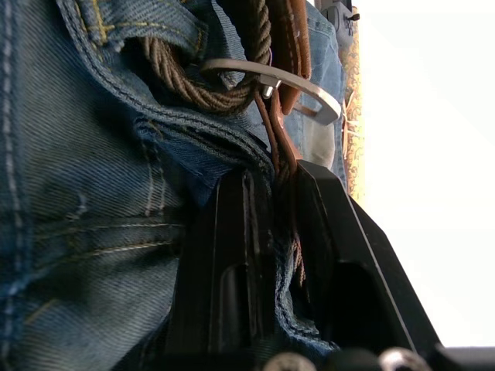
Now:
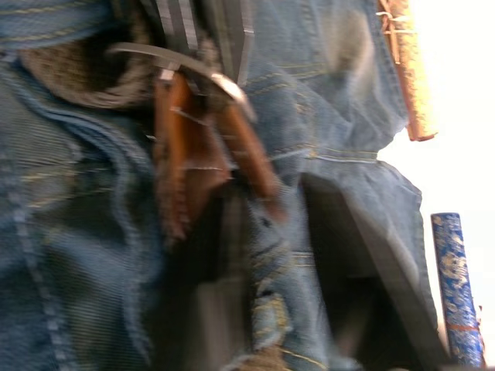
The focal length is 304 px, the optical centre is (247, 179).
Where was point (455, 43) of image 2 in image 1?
[391, 153]
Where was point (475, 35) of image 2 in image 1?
[405, 152]
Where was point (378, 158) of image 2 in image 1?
hidden
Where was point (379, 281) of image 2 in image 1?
on the gripper
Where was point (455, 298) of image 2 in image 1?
out of view
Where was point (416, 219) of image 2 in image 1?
hidden
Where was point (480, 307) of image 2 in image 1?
out of view
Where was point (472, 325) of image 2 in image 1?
out of view
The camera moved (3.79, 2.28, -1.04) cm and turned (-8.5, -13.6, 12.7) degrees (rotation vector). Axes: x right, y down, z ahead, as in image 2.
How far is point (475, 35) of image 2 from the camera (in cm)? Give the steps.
Match in image 1: (405, 152)
Lens distortion: small
Corrected for the turn = (405, 152) rotated by (8.5, 13.6, -12.7) degrees = (502, 46)
Parallax in x = 502 - 475 = 27 px
Pixels from centre = 502 - 247 = 255 px
Depth = (focal length * move right - pixels from centre * move ahead) / parallax = (304 * 3.79 - 255 * (-1.04)) / 27 = (1152.16 - (-265.2)) / 27 = 1417.36 / 27 = 52.5 cm
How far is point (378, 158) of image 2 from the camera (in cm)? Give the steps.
Match in image 1: hidden, so can't triangulate
Depth ≈ 28.1 cm
